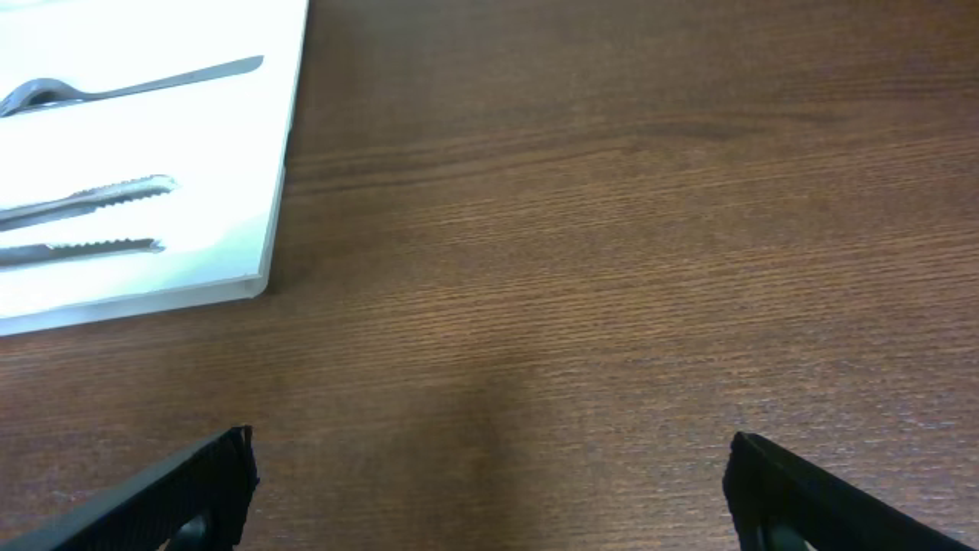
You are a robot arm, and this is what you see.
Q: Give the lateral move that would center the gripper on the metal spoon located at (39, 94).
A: 31.4 centimetres to the left
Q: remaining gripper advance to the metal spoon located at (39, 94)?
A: 29.1 centimetres
